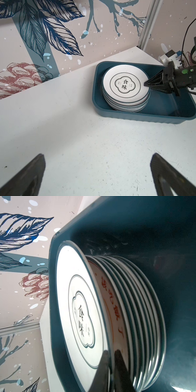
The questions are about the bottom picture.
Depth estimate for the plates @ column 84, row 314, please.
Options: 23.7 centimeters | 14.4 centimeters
14.4 centimeters

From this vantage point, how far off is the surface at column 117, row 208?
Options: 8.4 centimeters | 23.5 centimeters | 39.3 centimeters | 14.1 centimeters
8.4 centimeters

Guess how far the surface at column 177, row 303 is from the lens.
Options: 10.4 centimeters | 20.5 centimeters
10.4 centimeters

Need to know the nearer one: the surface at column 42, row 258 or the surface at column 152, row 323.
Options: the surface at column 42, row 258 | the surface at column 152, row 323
the surface at column 152, row 323

